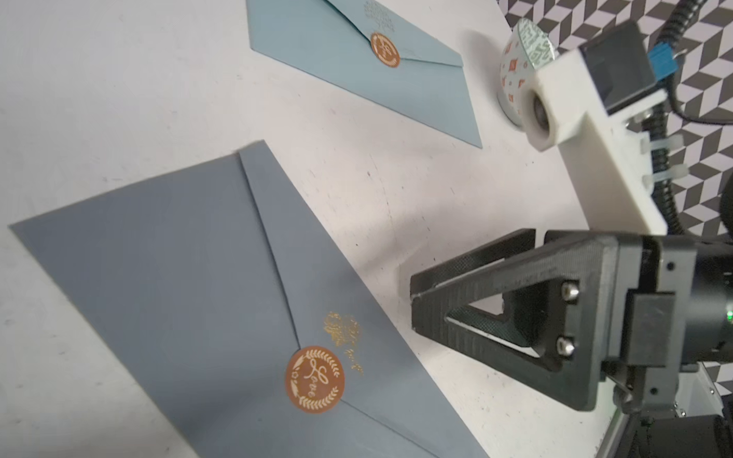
(1) Which has more distance from the camera: pixel (56, 43) or pixel (656, 8)? Answer in a sentence.
Solution: Of the two, pixel (656, 8) and pixel (56, 43), the farther is pixel (656, 8).
(2) I'm trying to figure out how much farther back pixel (252, 309) is than pixel (3, 308). Any idea? Answer in a sentence.
Solution: Relative to the camera, pixel (252, 309) is deeper than pixel (3, 308) by 43mm.
(3) closer one? pixel (38, 38) / pixel (231, 365)
Answer in a sentence.
Solution: Measured from the camera, the closer of pixel (38, 38) and pixel (231, 365) is pixel (231, 365).
(4) i need the depth for pixel (591, 71)
Tell me briefly.
Solution: The photo places pixel (591, 71) at a depth of 156mm.
(5) Estimate the distance that separates pixel (38, 38) and pixel (656, 8). Tell me briefly.
Solution: The real-world distance between pixel (38, 38) and pixel (656, 8) is approximately 640mm.
